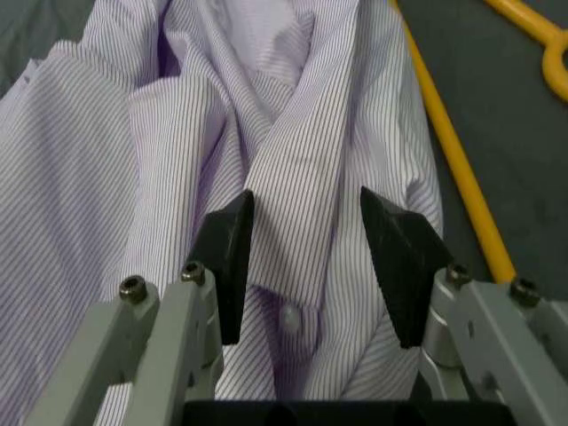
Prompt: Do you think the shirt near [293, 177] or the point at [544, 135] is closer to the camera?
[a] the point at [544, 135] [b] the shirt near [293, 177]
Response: [b]

